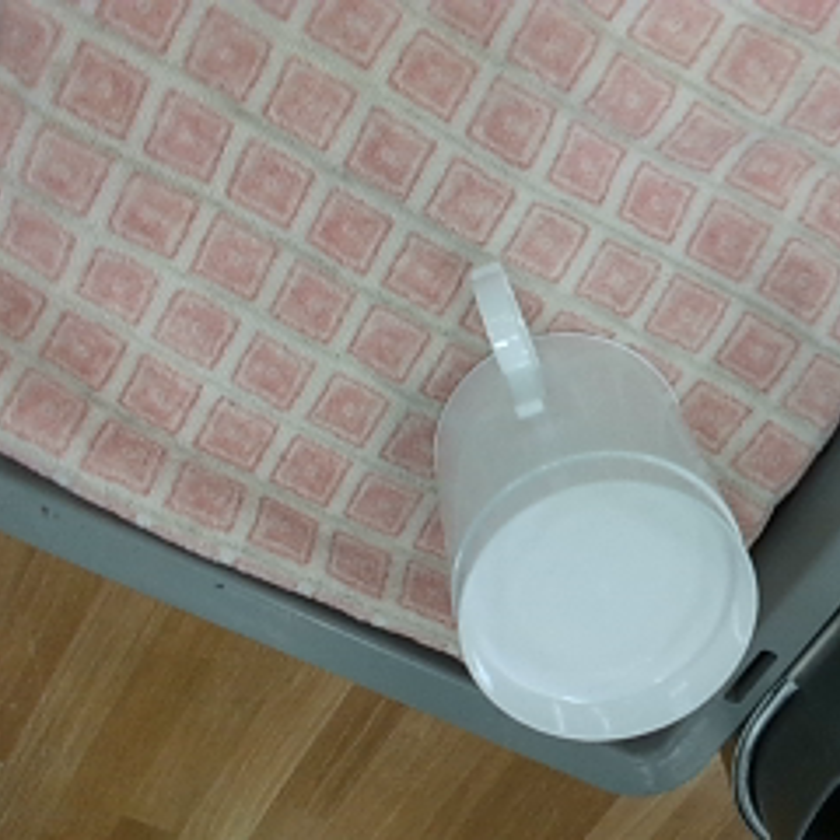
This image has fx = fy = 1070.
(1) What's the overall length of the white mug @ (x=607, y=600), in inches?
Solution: 4.1 inches.
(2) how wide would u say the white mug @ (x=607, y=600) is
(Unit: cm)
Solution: 6.3 centimetres.
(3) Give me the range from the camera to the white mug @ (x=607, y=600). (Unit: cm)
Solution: 23.6 centimetres.
